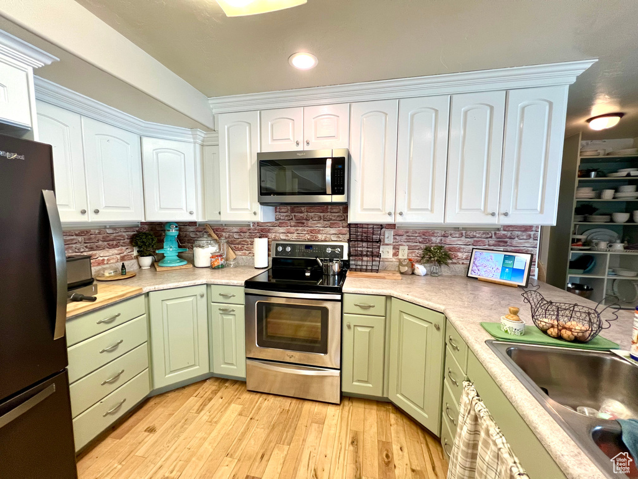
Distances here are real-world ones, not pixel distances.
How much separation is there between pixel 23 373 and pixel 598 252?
4709 millimetres

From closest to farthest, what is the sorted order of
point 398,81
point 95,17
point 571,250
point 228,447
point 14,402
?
1. point 14,402
2. point 95,17
3. point 228,447
4. point 398,81
5. point 571,250

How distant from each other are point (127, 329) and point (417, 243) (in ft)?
7.56

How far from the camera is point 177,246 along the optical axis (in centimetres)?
267

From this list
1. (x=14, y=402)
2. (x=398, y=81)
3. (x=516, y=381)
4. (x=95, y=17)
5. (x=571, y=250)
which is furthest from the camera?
(x=571, y=250)

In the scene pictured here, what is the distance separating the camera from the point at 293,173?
2061mm

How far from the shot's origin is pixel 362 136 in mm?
2037

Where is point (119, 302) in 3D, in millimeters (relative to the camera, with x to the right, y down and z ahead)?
(-1281, 407, 1667)

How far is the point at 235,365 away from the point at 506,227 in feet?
8.24

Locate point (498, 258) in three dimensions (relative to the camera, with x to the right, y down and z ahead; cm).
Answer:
(138, 15, 199)

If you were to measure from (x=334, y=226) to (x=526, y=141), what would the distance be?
5.06ft

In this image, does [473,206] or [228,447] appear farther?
[473,206]

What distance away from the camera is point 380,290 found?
5.90ft

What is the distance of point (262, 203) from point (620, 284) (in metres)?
4.13

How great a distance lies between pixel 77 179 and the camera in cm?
172

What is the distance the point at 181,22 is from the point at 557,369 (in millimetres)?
2331

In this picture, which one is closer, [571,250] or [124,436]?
[124,436]

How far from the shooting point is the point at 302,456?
153cm

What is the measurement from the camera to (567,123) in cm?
258

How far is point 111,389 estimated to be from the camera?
163 cm

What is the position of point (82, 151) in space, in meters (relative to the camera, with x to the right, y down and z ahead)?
(-1.60, -0.59, 1.75)

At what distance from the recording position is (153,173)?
2.26 metres

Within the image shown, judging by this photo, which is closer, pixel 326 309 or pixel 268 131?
pixel 326 309
